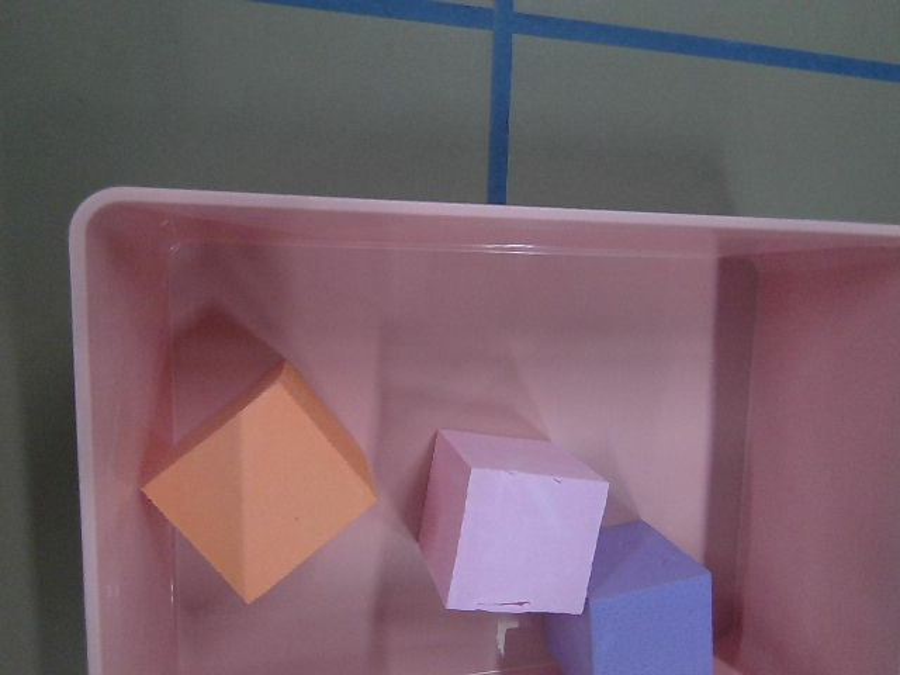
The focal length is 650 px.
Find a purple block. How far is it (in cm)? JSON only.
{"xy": [513, 506], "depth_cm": 27.1}
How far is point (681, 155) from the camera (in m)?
0.34
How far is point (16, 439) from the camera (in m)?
0.28
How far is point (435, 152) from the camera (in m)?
0.31
